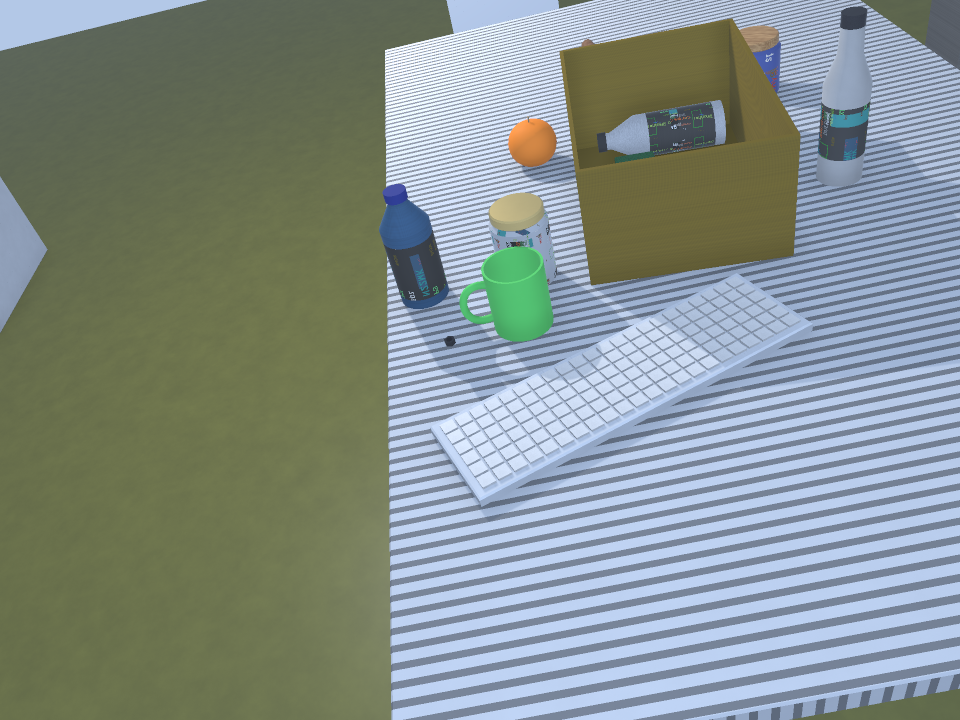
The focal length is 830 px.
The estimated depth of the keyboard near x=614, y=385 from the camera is 92.7cm.
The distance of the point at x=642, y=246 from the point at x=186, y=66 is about 398.7cm.
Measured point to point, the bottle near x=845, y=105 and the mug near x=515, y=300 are 51.0cm apart.
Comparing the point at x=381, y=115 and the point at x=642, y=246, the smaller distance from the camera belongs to the point at x=642, y=246.
